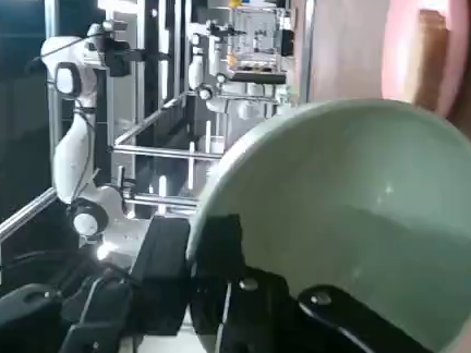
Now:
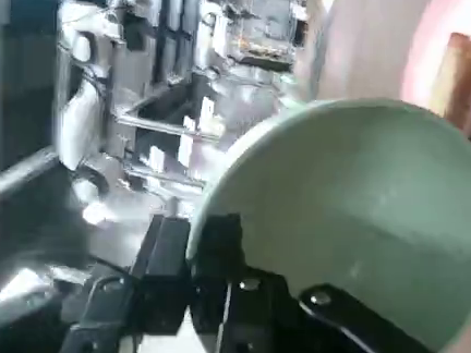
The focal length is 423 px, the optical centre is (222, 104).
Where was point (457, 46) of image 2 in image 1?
[423, 21]
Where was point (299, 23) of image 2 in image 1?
[285, 33]
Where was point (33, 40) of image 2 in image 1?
[23, 82]
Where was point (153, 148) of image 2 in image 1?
[156, 175]
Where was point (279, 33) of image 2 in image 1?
[268, 46]
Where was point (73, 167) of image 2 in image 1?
[68, 200]
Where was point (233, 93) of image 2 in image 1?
[228, 110]
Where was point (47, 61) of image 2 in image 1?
[40, 101]
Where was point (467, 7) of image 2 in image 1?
out of view
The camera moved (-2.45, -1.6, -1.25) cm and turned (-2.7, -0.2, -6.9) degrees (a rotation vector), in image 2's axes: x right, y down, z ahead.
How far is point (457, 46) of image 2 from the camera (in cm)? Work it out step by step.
Same point in image 1: (423, 21)
Lens distortion: small
Without the rotation = (423, 21) rotated by (2.7, 0.2, 6.9) degrees = (436, 25)
Parallax in x = 436 - 457 = -21 px
Pixels from centre = 436 - 222 = 214 px
Depth = (focal length × move right - pixels from centre × move ahead) / parallax = (423 × (-2.45) - 214 × (-1.25)) / (-21) = (-1036.35 - (-267.5)) / (-21) = -768.85 / (-21) = 36.6 cm
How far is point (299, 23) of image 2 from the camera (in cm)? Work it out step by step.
Same point in image 1: (285, 33)
Lens distortion: small
Without the rotation = (285, 33) rotated by (2.7, 0.2, 6.9) degrees = (296, 21)
Parallax in x = 296 - 299 = -3 px, too small to triangulate
Depth by eye ≈ 401.1 cm
